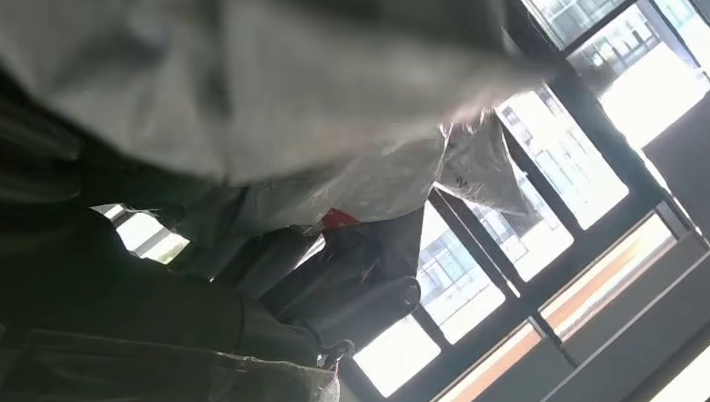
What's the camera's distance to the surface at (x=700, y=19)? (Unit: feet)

8.4 feet.

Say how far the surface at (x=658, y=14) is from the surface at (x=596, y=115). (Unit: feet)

2.6 feet.

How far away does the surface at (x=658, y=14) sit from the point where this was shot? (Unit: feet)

8.6 feet.

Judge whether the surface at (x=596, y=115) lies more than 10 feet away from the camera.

No.

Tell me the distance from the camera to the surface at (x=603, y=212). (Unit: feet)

8.5 feet.

